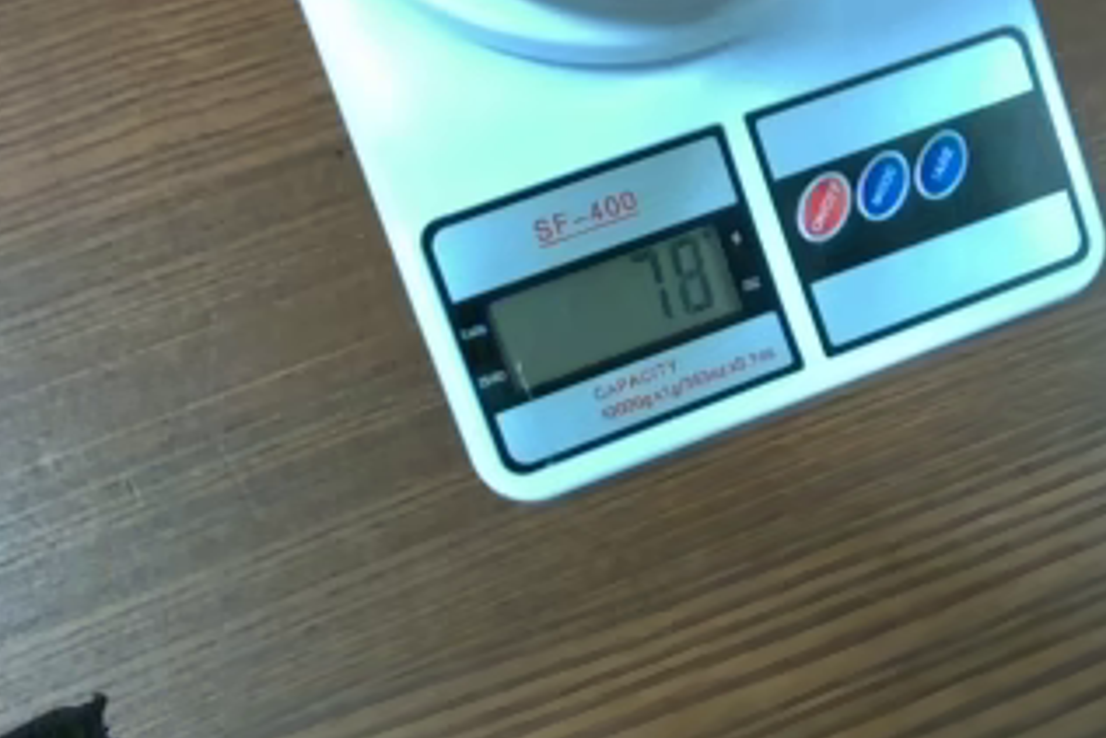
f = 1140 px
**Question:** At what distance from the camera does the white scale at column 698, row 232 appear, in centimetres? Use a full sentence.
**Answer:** The white scale at column 698, row 232 has a depth from the camera of 24.2 cm.

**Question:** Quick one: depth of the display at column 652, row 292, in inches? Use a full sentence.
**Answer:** In camera coordinates, the display at column 652, row 292 has a depth of 9.5 in.

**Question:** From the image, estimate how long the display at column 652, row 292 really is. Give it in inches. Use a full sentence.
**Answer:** Judging from the image, the display at column 652, row 292 is about 2.0 in long.

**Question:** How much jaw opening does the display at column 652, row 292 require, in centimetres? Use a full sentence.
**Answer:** A gripper closing on the display at column 652, row 292 needs an opening of about 2.0 cm.

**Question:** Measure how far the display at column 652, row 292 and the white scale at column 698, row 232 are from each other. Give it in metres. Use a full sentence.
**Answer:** Measured point to point, the display at column 652, row 292 and the white scale at column 698, row 232 are 0.016 m apart.

